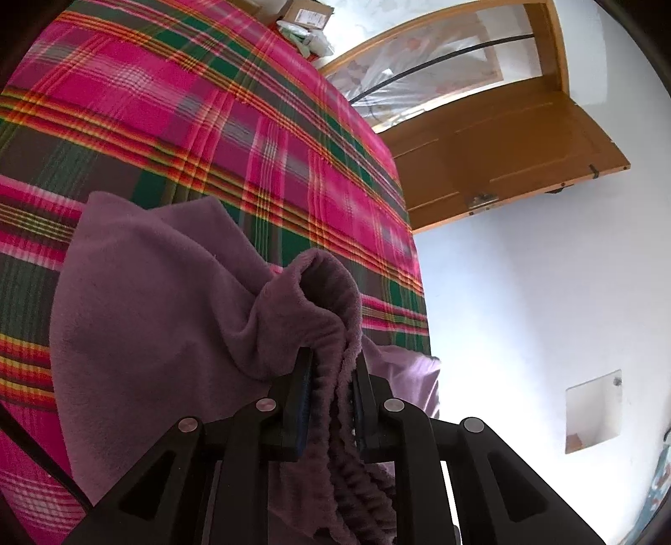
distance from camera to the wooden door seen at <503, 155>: 110.9 cm
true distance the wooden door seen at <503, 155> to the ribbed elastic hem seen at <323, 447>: 163.0 cm
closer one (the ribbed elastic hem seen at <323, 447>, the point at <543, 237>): the ribbed elastic hem seen at <323, 447>
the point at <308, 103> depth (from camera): 31.5 cm
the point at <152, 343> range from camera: 9.1 cm
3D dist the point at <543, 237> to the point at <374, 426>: 162.1 cm
